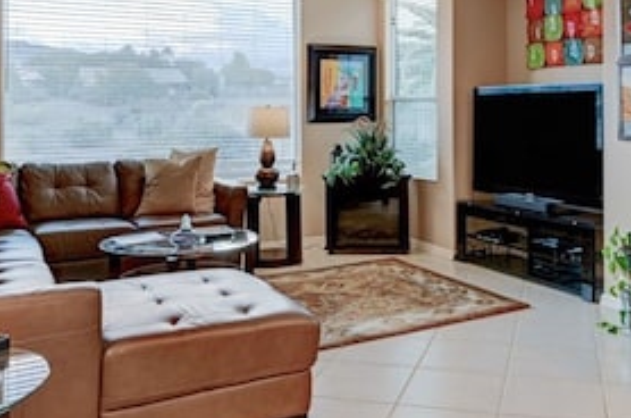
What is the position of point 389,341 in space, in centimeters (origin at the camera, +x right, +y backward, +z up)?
(40, -392, -68)

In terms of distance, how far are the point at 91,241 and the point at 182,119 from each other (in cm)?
153

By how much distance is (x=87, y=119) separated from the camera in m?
5.71

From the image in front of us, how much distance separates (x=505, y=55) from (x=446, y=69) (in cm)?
56

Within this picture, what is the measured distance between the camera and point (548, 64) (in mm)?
5440

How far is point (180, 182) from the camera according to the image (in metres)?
5.40

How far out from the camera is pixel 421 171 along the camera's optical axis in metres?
6.23

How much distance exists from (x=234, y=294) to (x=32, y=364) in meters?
1.12

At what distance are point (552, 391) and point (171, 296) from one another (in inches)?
65.5

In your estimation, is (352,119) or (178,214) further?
(352,119)

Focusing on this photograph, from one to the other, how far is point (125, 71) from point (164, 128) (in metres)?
0.53

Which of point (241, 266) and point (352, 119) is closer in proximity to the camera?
point (241, 266)

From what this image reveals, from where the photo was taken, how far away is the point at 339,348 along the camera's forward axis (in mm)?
3843

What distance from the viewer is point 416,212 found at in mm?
6387

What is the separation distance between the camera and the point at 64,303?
238cm

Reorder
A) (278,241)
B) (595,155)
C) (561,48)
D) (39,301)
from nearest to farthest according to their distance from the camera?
(39,301)
(595,155)
(561,48)
(278,241)

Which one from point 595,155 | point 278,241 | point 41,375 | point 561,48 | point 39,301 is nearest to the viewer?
point 41,375

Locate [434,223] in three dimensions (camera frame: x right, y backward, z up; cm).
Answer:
(102, -615, -11)

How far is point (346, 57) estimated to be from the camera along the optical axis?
6.48 meters

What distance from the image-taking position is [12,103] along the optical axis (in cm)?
549

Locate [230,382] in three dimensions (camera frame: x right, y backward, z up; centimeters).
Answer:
(-28, -269, -59)

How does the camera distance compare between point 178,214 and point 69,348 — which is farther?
point 178,214

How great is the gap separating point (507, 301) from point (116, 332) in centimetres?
273
